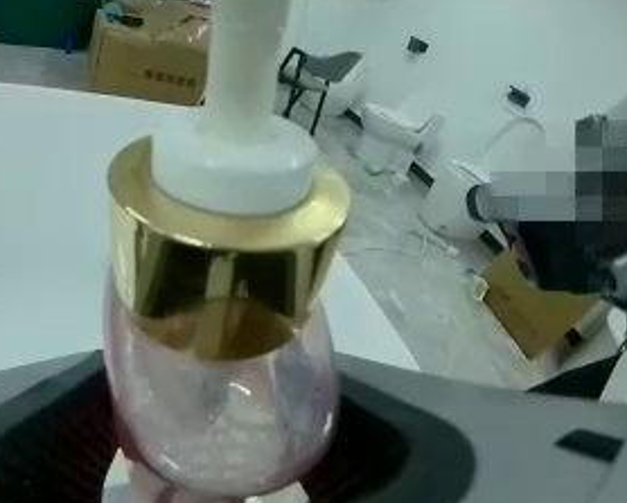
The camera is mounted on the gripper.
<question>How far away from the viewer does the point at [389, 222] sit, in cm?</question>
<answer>241.0</answer>
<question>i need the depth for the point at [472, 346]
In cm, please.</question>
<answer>190.2</answer>
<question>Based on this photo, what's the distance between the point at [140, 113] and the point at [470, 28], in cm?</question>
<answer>330.7</answer>
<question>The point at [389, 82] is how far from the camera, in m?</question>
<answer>3.508</answer>
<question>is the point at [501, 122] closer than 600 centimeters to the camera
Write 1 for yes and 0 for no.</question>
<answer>1</answer>
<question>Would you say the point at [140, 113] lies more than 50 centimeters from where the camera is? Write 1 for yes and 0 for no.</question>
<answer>1</answer>
